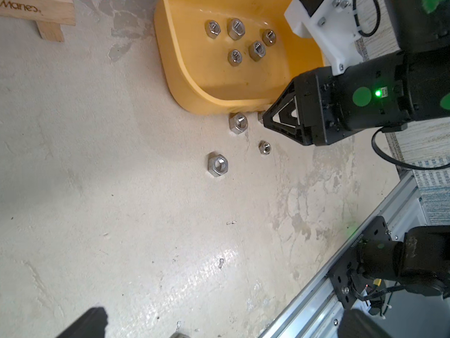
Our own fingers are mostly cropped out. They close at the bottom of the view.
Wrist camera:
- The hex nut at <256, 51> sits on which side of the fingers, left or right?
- Right
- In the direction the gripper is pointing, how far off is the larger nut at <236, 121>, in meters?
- 0.273 meters
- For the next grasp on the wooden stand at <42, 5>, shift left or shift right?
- Left
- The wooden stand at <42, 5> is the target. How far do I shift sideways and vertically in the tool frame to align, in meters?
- 0.144 meters left / 0.116 meters up
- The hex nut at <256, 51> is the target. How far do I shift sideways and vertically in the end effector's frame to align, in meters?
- 0.044 meters right / 0.084 meters up
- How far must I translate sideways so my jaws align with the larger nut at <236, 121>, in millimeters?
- 14 millimeters right
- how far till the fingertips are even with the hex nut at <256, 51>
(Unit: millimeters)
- 349 millimeters
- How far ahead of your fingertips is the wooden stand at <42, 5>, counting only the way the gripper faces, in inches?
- 6.5 inches
